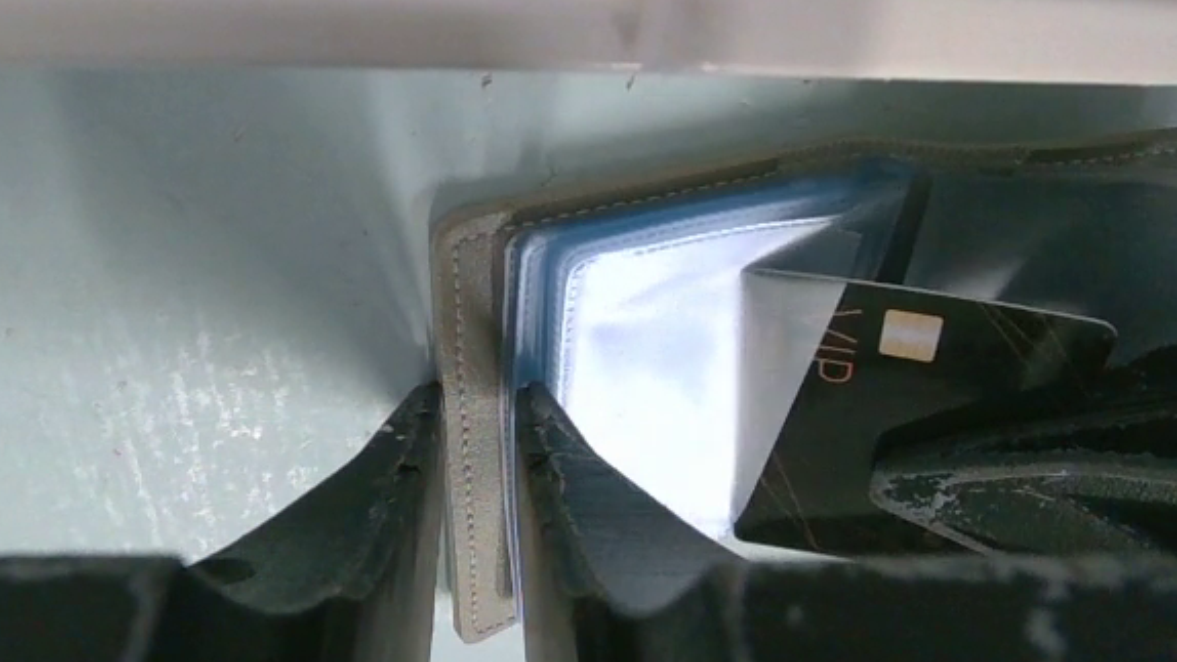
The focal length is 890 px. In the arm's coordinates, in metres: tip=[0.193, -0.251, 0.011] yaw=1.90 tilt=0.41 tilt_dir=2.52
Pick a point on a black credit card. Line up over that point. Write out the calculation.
Black credit card: pixel (870, 355)
Going straight down, the gripper lands at: (472, 406)
Error right in the image ≈ 0.066 m
Error up in the image ≈ 0.006 m
Image right, in the arm's axes = (cos(yaw), sin(yaw)) = (cos(1.90), sin(1.90)) = (-0.323, 0.946)
Image up, in the arm's axes = (-sin(yaw), cos(yaw)) = (-0.946, -0.323)
Move = error right * image right + error up * image up = 0.066 * (-0.323, 0.946) + 0.006 * (-0.946, -0.323) = (-0.027, 0.060) m
New position = tip + move = (0.193, -0.251) + (-0.027, 0.060) = (0.166, -0.191) m
Length of the move = sqrt((-0.027)^2 + 0.060^2) = 0.066 m
Lined up to begin with (within 0.02 m)? 0.066 >= 0.02, so no
